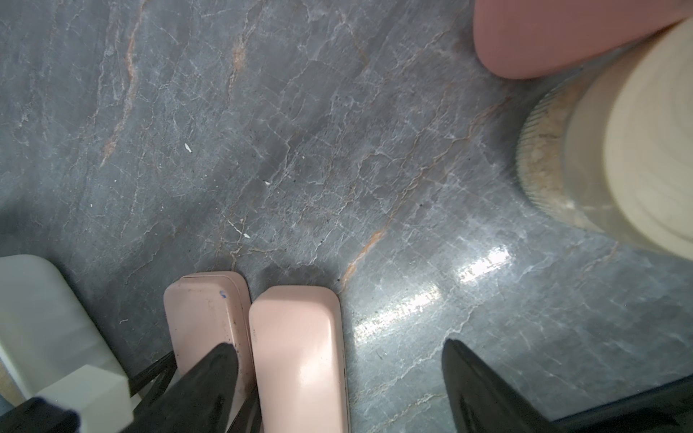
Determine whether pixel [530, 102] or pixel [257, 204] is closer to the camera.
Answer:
pixel [530, 102]
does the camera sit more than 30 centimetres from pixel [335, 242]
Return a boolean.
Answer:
false
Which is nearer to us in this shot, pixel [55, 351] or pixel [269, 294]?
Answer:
pixel [269, 294]
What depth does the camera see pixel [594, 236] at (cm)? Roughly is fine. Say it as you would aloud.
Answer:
fifteen centimetres
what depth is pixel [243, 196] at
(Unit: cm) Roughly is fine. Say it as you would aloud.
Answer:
twenty-one centimetres
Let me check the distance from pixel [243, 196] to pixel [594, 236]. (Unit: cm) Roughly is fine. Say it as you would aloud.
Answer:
twenty-five centimetres
